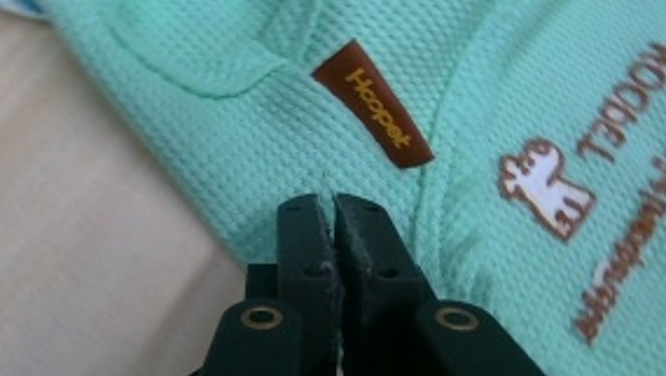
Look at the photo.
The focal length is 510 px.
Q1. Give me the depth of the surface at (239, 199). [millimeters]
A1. roughly 95 millimeters

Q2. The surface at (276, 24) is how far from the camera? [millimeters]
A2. roughly 112 millimeters

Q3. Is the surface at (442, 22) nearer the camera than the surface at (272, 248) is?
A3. no

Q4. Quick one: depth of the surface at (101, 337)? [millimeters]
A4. roughly 99 millimeters

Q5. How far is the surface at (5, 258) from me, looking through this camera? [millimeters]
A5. roughly 100 millimeters

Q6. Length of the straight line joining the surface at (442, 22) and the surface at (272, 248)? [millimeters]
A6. roughly 65 millimeters

